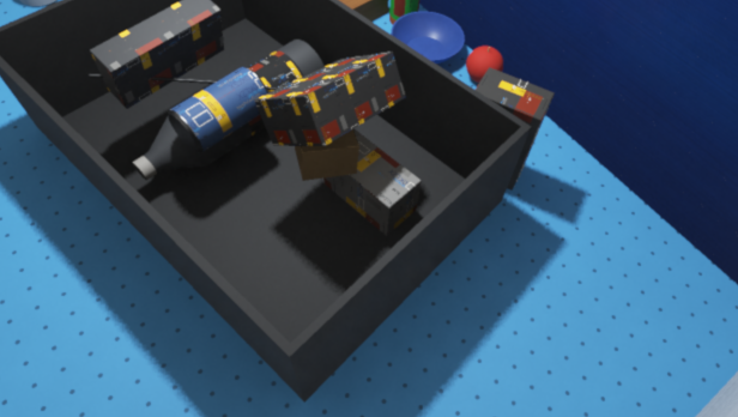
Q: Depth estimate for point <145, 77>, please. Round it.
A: I'd say 75 cm.
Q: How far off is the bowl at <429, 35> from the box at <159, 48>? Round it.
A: They're about 49 cm apart.
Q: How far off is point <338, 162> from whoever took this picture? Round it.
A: 70 cm.
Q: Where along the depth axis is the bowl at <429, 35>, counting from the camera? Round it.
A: Around 100 cm.
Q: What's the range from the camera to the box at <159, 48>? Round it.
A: Maybe 72 cm.
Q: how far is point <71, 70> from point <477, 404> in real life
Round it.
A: I'd say 75 cm.
